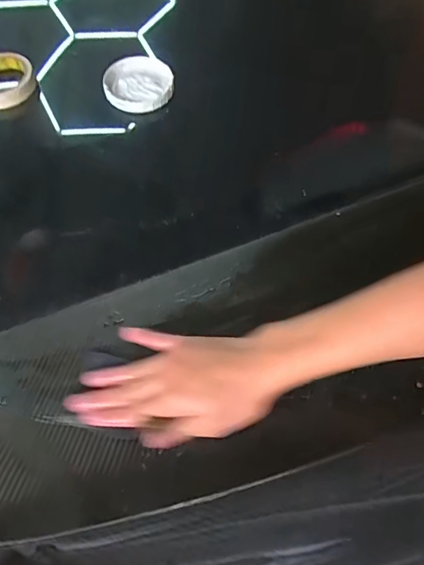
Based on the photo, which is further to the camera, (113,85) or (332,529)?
(113,85)

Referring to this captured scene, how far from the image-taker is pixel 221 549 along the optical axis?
1.009ft

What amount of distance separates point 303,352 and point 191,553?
168mm

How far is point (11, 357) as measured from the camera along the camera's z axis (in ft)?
1.473

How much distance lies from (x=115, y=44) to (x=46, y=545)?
152.4cm

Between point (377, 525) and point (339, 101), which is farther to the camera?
point (339, 101)

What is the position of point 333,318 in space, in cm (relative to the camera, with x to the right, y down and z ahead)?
(9.7, 2.9, 36.3)

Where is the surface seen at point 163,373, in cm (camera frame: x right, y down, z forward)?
(-4.3, 8.1, 39.8)

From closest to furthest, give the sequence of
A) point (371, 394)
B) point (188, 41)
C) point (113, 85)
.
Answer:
point (371, 394) → point (113, 85) → point (188, 41)

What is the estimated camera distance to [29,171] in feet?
1.902

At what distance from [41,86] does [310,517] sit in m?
1.732

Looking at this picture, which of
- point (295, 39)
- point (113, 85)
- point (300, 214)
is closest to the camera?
point (300, 214)

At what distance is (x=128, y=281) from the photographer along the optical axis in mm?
546

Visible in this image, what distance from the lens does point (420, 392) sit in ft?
1.365

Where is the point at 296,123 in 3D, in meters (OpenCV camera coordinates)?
(0.283, -0.535, 1.563)

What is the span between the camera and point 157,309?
1.580 feet

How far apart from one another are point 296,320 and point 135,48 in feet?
4.587

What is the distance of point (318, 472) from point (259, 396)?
72 mm

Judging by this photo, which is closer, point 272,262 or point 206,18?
point 272,262

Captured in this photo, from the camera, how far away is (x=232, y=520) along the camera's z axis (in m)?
0.322

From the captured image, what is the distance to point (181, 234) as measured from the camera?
21.49 inches

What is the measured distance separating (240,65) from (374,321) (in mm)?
1261

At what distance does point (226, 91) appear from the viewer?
1510 millimetres
